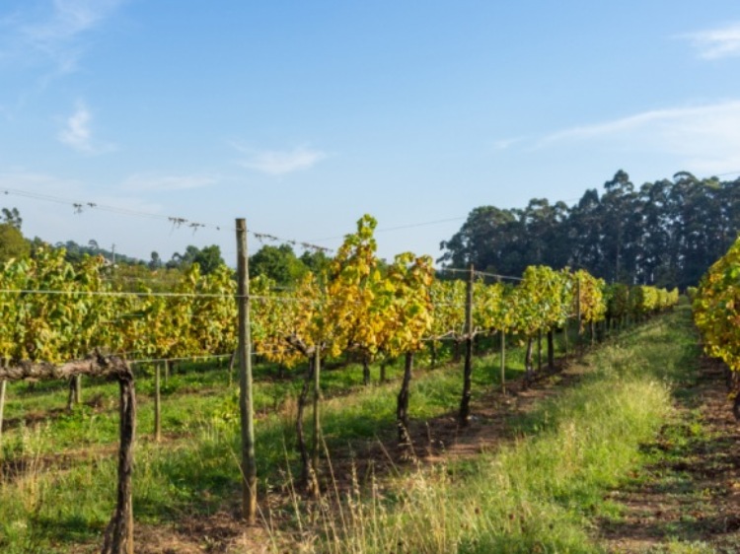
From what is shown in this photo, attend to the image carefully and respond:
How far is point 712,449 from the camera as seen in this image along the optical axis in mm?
9539

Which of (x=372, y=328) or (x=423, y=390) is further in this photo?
(x=423, y=390)

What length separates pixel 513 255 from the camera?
79.8 metres

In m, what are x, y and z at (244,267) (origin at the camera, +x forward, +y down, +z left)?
(7.21, -0.11, 1.42)

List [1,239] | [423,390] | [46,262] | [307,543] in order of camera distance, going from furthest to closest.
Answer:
[1,239]
[423,390]
[46,262]
[307,543]

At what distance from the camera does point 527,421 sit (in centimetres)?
1207

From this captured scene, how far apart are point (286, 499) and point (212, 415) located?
21.4ft

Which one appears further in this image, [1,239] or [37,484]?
[1,239]

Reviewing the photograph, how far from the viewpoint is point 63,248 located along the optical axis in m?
12.4

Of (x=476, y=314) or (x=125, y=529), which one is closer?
(x=125, y=529)

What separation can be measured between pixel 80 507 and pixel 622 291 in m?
35.2

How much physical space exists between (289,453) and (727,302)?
6.86 meters

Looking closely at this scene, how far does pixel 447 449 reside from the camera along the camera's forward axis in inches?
425

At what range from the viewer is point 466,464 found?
30.8 ft

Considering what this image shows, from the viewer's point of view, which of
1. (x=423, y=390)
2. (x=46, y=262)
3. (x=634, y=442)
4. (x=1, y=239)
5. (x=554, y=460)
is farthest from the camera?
(x=1, y=239)

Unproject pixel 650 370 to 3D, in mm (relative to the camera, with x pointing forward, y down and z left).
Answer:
(16578, 2425, -7300)

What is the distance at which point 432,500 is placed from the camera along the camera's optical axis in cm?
680

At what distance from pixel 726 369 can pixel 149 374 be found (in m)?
17.3

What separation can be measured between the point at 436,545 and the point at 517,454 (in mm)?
3438

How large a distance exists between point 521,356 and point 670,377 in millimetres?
7799

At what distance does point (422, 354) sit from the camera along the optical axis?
2028cm

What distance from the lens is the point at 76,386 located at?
1570cm

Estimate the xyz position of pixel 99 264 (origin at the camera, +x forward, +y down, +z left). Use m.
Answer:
(13.46, -0.26, 5.72)
